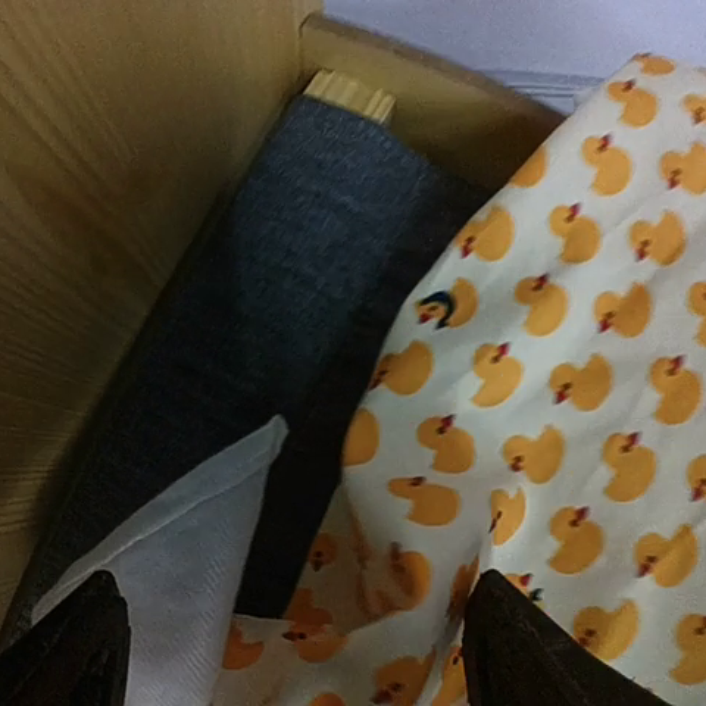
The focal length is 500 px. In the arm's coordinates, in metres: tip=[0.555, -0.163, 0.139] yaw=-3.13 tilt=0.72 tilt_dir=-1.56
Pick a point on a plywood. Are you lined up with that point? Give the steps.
Plywood: pixel (472, 125)
Where the gripper would land if lowered straight down: (298, 565)
Gap right in the image: about 0.060 m
Gap up in the image: about 0.140 m
Image right, in the arm's axes = (cos(yaw), sin(yaw)) = (cos(-3.13), sin(-3.13)) = (-1.000, -0.012)
Image up, in the arm's axes = (-sin(yaw), cos(yaw)) = (0.012, -1.000)
Move = gap right * image right + gap up * image up = 0.060 * (-1.000, -0.012) + 0.140 * (0.012, -1.000) = (-0.058, -0.141) m
Target = tip + move = (0.555, -0.163) + (-0.058, -0.141) = (0.497, -0.304) m
Length of the move = sqrt((-0.058)^2 + (-0.141)^2) = 0.152 m
Lined up (within 0.02 m)? 0.152 >= 0.02, so no
